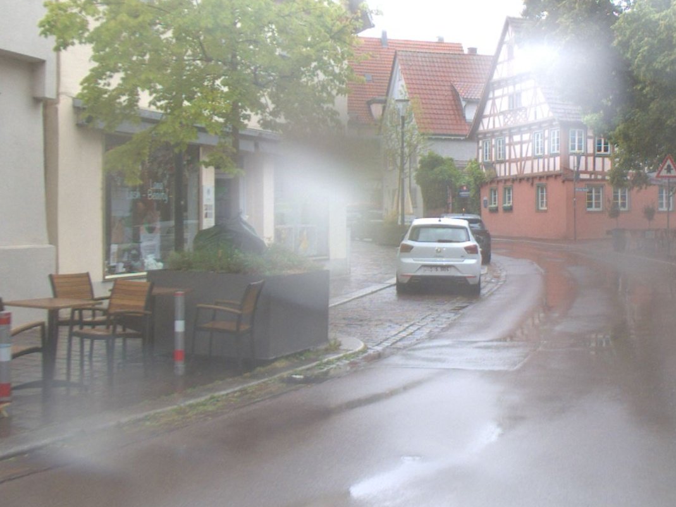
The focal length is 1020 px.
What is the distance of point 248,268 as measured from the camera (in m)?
10.4

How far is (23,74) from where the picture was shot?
1374 cm

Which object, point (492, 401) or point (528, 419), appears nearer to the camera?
point (528, 419)

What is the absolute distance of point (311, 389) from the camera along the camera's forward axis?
9.28 meters

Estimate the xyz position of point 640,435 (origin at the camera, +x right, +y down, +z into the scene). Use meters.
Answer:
(2.06, 1.19, 6.86)

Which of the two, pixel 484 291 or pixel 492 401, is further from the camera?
pixel 484 291

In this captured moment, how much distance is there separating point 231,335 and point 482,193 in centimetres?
4620

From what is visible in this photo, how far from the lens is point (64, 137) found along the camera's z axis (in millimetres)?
15022

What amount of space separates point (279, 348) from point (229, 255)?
1176 millimetres

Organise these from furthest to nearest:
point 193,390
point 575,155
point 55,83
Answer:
point 575,155
point 55,83
point 193,390

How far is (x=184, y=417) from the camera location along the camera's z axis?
8291 mm

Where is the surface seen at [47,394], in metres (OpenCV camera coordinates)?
(-2.22, 1.03, 8.23)

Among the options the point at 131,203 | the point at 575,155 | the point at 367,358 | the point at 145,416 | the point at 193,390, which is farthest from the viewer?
the point at 575,155

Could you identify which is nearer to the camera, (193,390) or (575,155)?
(193,390)

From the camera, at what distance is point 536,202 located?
50471mm

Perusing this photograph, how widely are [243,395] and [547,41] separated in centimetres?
2104

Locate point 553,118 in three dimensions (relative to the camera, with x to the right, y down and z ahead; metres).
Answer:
(10.34, -6.21, 48.32)

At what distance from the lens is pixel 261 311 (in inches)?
425

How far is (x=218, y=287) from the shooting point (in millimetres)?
10242

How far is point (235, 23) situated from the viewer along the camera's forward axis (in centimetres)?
1162

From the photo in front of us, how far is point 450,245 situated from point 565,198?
29369 mm

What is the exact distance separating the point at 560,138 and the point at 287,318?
39.0 metres

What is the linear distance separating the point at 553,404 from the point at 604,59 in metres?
25.0
